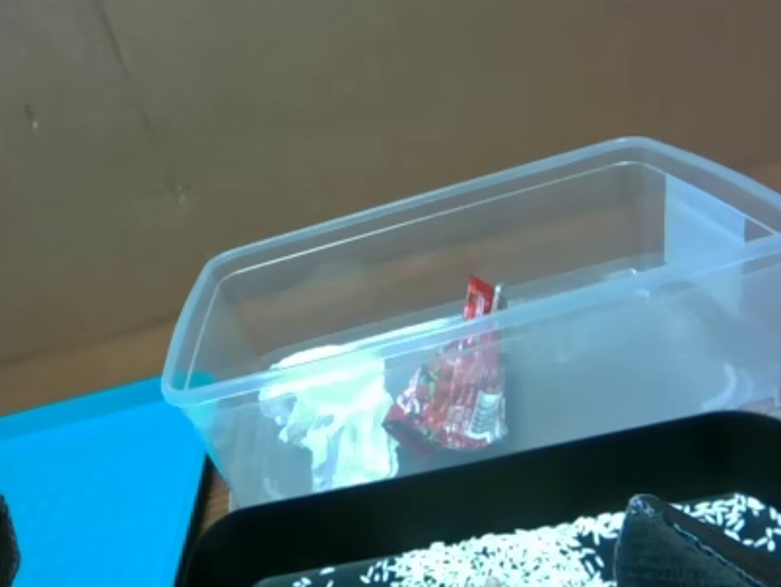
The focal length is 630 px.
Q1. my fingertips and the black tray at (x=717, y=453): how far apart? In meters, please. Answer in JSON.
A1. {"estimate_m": 0.259}

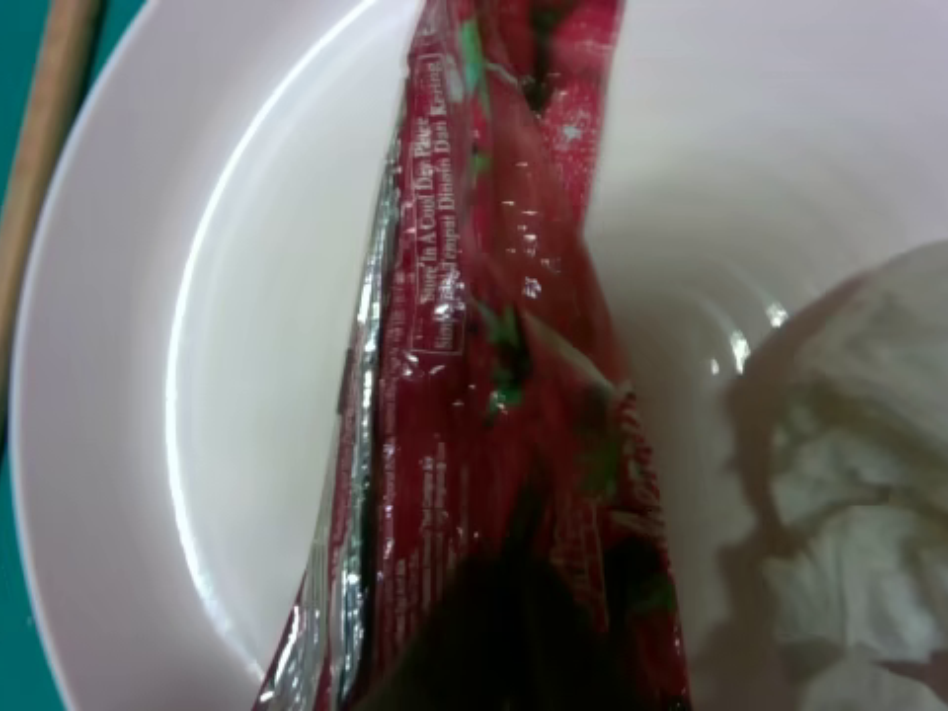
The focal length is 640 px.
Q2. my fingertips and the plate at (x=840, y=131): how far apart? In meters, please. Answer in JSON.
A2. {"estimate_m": 0.084}

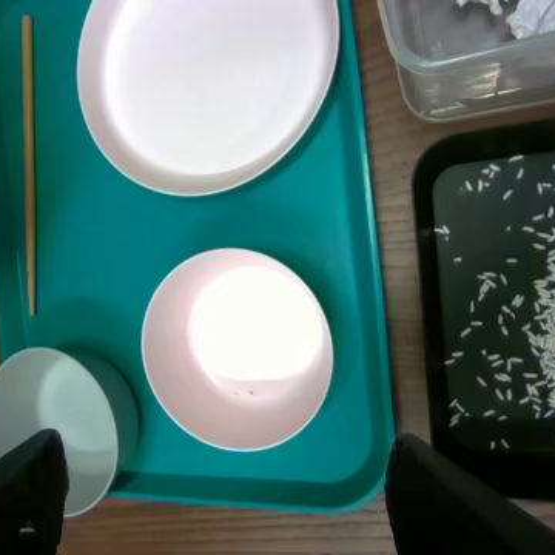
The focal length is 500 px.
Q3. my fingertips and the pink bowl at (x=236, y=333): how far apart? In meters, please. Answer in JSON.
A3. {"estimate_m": 0.240}

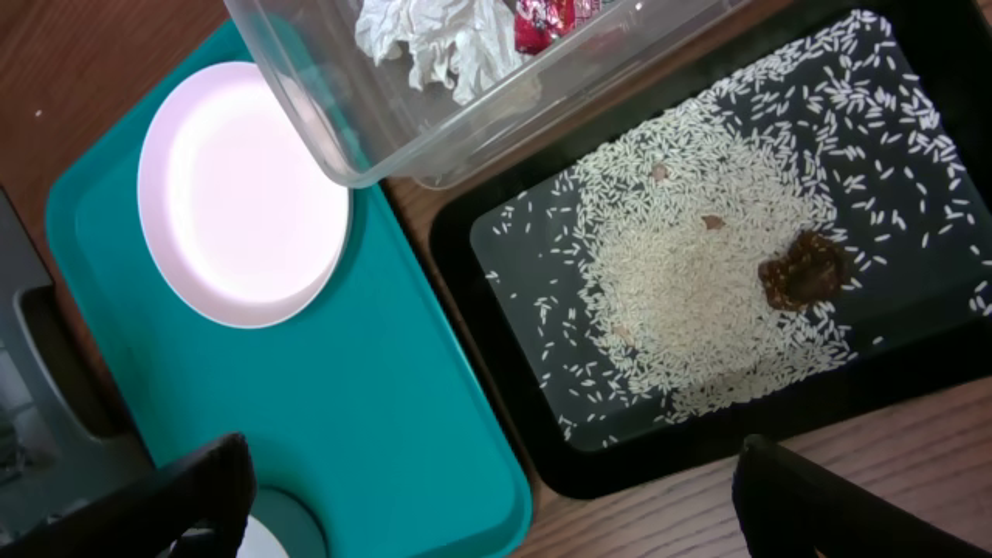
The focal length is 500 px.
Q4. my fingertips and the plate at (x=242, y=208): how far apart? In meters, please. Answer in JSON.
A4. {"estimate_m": 0.344}

